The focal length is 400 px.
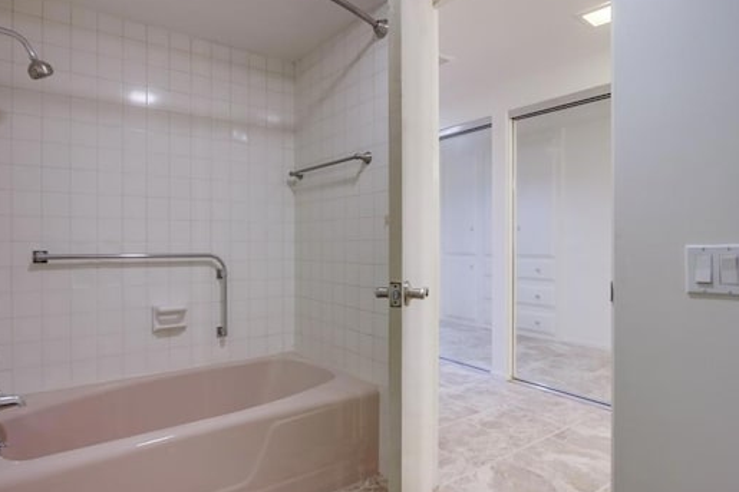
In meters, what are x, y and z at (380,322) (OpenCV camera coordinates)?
(0.05, 0.37, 1.97)

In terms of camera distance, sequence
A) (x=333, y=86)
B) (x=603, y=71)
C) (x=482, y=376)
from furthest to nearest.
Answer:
1. (x=482, y=376)
2. (x=603, y=71)
3. (x=333, y=86)

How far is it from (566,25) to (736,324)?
6.91 ft

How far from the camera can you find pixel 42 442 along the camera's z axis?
1.63 m

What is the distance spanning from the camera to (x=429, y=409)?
5.28 ft

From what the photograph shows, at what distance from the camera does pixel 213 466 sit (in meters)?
1.44

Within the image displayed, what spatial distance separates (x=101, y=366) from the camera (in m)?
1.91

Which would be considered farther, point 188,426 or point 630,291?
point 188,426

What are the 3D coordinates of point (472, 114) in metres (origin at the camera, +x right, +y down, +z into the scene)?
(0.82, -1.07, 3.33)

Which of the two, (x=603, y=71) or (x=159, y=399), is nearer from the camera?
(x=159, y=399)

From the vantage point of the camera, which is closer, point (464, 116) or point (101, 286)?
point (101, 286)

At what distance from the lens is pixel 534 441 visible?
7.16 feet

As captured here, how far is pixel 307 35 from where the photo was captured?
219 cm

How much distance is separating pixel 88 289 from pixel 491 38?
2.67 m

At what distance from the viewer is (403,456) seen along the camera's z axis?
1.12m

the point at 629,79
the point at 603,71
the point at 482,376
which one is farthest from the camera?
the point at 482,376

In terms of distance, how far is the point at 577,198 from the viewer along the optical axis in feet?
13.1

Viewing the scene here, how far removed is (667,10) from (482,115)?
236 cm

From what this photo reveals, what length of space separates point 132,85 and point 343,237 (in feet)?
4.45

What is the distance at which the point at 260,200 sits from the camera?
2.44 m

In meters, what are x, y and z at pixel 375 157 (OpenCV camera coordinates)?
(0.02, -0.44, 1.99)

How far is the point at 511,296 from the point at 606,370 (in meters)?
0.96

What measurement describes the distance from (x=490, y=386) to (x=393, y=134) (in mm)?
2429
